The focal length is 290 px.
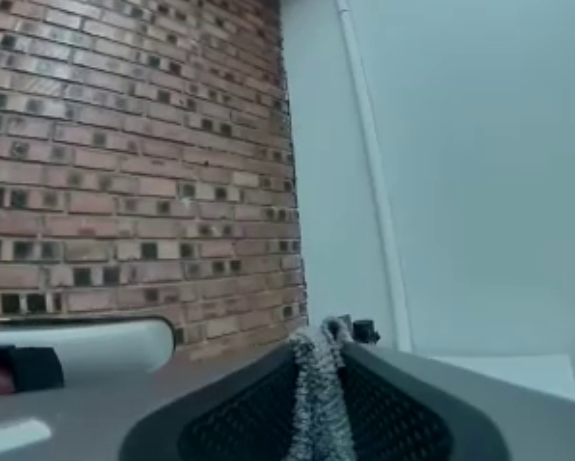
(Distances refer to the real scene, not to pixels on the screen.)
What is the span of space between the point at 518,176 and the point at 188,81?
3.334 ft

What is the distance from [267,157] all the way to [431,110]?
608 mm

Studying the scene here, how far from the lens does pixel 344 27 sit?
0.916 m

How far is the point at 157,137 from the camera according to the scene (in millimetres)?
806

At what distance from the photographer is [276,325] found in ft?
3.256

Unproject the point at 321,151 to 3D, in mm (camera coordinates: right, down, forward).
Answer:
(123, -295, 1045)

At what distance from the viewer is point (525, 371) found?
18.07 inches

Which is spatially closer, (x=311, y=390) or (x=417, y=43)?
(x=311, y=390)

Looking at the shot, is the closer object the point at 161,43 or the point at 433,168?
the point at 433,168

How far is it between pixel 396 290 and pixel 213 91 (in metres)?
0.892

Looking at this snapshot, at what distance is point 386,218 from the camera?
817mm

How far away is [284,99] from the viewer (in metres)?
1.179

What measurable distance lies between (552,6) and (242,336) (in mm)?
1285

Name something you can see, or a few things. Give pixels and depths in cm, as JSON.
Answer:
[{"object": "small grey knitted cloth", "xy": [319, 415], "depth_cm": 9.6}]

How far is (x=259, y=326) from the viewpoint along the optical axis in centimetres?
94.7

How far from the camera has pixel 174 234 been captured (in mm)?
812

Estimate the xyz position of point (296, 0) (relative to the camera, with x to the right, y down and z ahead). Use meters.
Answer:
(0.016, -1.113, 1.167)

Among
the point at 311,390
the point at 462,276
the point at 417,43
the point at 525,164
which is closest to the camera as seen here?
the point at 311,390
